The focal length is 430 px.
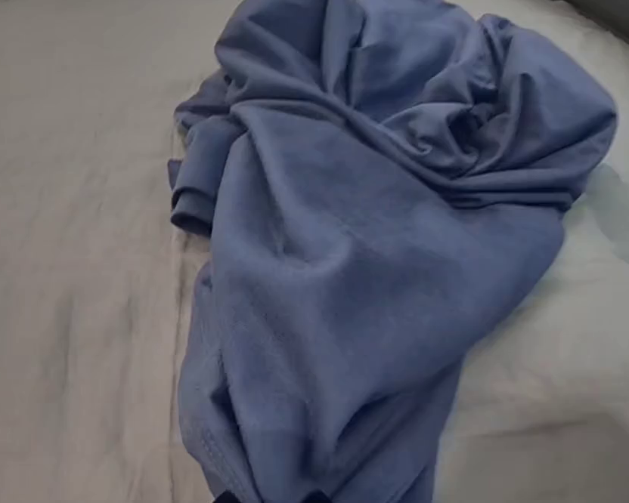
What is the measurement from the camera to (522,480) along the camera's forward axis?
12.3 centimetres

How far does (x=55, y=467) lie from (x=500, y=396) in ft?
0.52

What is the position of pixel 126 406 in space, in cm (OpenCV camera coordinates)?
(-6.3, 5.2, 12.9)

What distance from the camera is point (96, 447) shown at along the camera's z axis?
4.61 inches

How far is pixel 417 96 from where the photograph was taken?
0.23m

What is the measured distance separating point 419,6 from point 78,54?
307 millimetres

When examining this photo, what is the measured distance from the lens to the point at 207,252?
18.1 centimetres

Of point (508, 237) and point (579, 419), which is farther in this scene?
point (508, 237)

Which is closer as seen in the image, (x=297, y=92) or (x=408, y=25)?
(x=297, y=92)

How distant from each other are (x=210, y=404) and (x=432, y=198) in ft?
0.40

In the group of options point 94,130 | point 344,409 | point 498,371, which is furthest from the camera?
point 94,130

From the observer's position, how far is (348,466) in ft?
0.35

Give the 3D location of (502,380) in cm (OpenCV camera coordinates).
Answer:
(7.3, 4.7, 15.1)

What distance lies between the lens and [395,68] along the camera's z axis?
23.3 cm

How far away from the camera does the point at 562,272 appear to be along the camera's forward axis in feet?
0.64

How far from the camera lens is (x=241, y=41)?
0.22 m

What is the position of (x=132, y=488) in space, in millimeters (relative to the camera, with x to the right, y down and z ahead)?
(-55, 72, 110)

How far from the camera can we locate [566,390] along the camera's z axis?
15.0cm

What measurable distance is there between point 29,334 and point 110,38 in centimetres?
35.6

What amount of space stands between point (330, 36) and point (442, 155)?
91 millimetres

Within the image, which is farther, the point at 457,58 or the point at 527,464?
the point at 457,58

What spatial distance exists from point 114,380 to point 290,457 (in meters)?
0.08

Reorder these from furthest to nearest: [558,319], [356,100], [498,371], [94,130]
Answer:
[94,130]
[356,100]
[558,319]
[498,371]
